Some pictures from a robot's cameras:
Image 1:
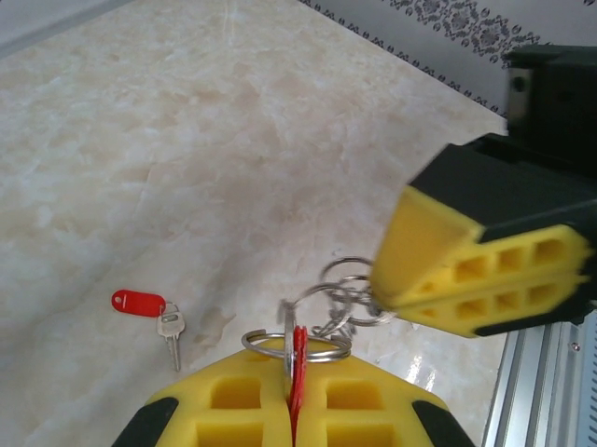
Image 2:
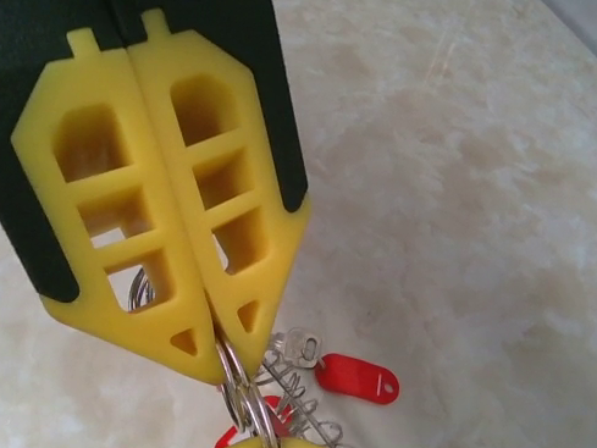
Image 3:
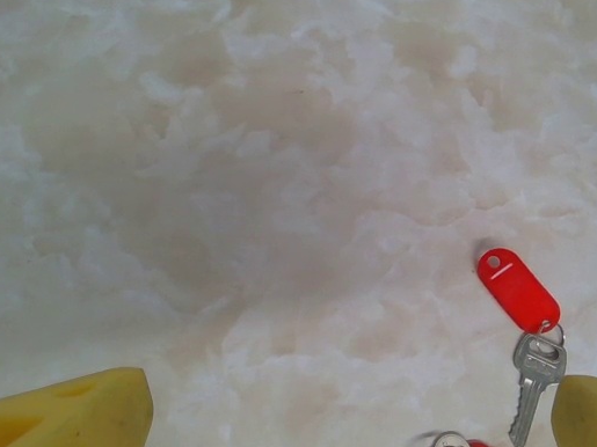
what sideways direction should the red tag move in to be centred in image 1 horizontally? Right.
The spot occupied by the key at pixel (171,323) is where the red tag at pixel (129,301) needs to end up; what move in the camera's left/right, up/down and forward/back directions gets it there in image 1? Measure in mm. Right 37 millimeters, down 21 millimeters, forward 6 millimeters.
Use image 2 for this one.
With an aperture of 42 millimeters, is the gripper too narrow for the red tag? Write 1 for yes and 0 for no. 0
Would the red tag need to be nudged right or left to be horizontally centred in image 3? Left.
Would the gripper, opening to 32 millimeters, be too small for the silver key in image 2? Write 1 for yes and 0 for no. 0
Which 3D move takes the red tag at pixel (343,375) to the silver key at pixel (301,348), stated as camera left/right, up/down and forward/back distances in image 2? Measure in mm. Left 23 millimeters, up 14 millimeters, forward 11 millimeters.
